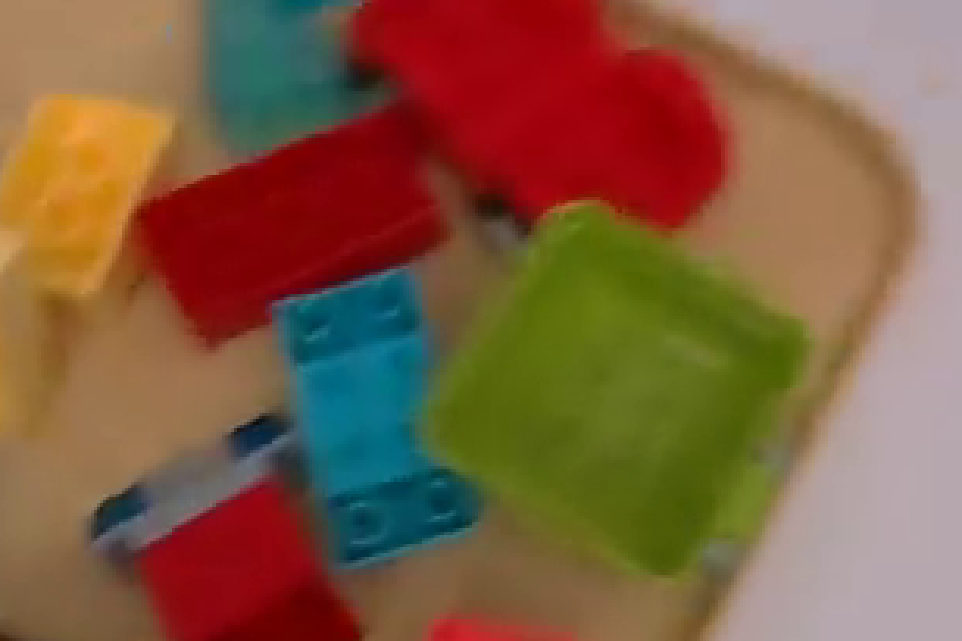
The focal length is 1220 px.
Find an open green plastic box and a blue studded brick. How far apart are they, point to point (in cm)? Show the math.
Open green plastic box: at (616, 392), depth ≈ 27.6 cm
Blue studded brick: at (366, 414), depth ≈ 27.7 cm
Difference in the image plane ≈ 5.7 cm
Depth difference = 27.7 − 27.6 = 0.1 cm
Total distance = √(difference in the image plane² + depth difference²) = √(5.7² + 0.1²) = 5.7 cm
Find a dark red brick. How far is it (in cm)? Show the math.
Position in the image: (285, 220)
Edges: (160, 280), (424, 175)
Span in the image = √((424 − 160)² + (280 − 175)²) = 284 px
Physical span ≈ 6.6 cm
Distance = focal length × physical span / span in the image = 1220 × 6.6 / 284 = 28.4 cm
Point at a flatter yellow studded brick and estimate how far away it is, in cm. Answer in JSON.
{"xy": [79, 186], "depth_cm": 29.2}
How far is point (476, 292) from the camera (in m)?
0.310
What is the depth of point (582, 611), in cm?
28.3
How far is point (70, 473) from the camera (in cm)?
28.9
